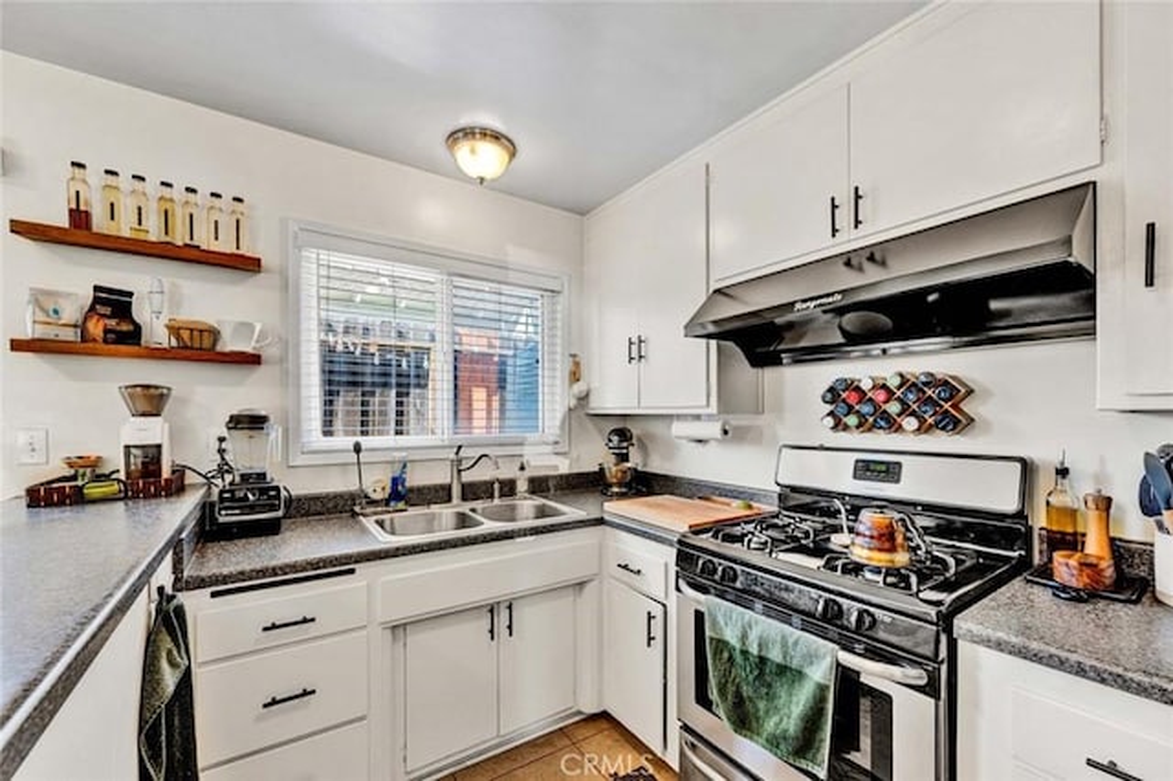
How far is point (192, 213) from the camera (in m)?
1.96
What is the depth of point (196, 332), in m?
1.90
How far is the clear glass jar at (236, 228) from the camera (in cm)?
205.0
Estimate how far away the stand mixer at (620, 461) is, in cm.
275.6
